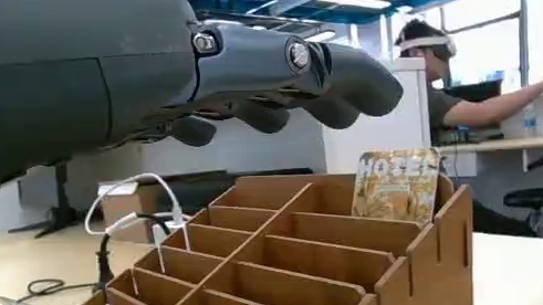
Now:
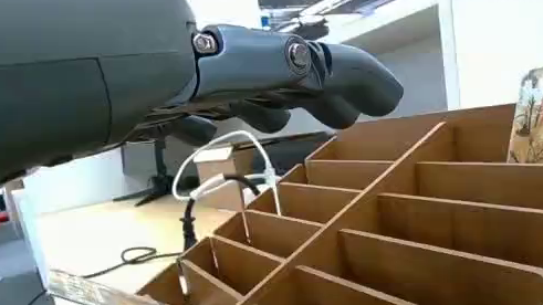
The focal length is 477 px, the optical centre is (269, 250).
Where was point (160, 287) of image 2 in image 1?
out of view
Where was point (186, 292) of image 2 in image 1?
out of view
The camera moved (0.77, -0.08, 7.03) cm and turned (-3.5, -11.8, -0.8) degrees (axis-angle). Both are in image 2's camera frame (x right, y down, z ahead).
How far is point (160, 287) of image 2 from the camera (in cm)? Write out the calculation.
Same point in image 1: out of view, so can't triangulate
Estimated depth: about 27.9 cm
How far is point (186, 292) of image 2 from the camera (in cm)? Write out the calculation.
Same point in image 1: out of view, so can't triangulate
Estimated depth: about 28.2 cm
